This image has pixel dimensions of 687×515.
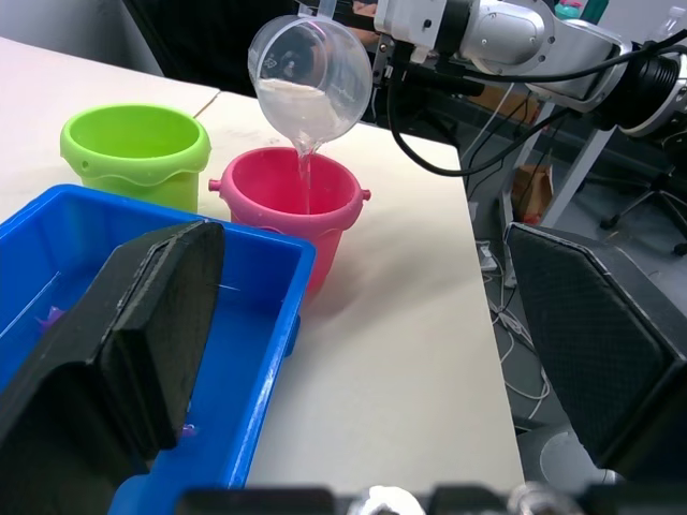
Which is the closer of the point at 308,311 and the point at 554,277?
the point at 554,277

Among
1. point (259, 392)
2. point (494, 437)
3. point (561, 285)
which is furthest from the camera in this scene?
point (494, 437)

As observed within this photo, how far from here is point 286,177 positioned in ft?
1.210

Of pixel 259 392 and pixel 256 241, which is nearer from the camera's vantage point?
pixel 259 392

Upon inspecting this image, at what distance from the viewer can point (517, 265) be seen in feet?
0.310

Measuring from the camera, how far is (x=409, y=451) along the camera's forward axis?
0.862 feet

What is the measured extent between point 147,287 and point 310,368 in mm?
245

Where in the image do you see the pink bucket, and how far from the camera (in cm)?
(288, 193), 37.4 cm

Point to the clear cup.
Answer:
(312, 75)

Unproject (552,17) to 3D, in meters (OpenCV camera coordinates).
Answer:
(0.145, -0.167, 0.288)

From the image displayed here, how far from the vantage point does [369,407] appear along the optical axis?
11.11 inches

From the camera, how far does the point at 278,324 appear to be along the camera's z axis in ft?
0.784

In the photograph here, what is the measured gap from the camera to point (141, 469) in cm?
6.7

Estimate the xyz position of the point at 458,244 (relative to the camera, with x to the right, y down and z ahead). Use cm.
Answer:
(12.4, -1.5, 45.4)

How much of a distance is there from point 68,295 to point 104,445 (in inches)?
11.30

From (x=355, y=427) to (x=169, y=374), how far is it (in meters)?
0.224

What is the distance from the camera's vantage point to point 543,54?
11.79 inches

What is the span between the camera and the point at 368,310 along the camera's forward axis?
13.84 inches

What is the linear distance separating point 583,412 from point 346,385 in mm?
231
